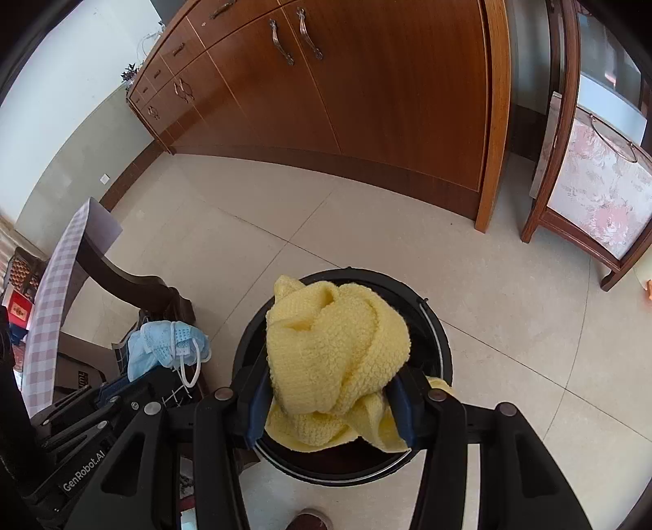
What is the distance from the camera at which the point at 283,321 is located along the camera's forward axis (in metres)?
0.089

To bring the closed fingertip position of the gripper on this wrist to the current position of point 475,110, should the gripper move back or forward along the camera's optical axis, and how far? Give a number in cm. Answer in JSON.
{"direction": "forward", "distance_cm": 16.3}

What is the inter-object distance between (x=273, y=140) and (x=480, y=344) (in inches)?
33.68

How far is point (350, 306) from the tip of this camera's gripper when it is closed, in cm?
4.5

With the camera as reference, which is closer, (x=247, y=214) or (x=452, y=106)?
(x=452, y=106)

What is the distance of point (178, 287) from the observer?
2.477 ft

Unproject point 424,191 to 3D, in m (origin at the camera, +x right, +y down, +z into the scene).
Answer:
(0.240, -0.224, 0.566)

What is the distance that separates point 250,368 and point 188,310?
2.238ft

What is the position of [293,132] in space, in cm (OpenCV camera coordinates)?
(-10.8, -45.1, 66.0)

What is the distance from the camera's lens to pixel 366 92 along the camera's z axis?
0.401 m

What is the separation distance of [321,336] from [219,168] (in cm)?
128.7

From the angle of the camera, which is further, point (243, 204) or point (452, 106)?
point (243, 204)

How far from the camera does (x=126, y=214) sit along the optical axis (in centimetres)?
144.1

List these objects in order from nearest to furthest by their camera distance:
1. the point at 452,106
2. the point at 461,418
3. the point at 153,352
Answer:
1. the point at 461,418
2. the point at 153,352
3. the point at 452,106

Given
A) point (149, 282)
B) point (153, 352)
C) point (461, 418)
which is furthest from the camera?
point (149, 282)

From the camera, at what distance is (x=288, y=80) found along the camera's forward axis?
471 mm

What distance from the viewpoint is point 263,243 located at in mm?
710

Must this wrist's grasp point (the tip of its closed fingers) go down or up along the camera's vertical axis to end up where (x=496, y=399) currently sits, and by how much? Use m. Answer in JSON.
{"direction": "down", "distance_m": 0.183}

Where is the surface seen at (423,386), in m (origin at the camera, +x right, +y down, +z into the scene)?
(0.035, 0.039, 0.081)

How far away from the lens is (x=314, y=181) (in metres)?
0.775

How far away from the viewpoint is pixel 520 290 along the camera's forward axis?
16.61 inches

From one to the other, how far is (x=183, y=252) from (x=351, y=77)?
81.2 cm

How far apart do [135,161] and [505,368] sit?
3021mm

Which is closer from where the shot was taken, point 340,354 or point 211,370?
point 340,354

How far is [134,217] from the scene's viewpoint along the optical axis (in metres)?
1.316

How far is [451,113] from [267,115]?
55.8 cm

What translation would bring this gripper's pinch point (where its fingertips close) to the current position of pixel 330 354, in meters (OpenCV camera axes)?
(0.000, -0.013, -0.052)
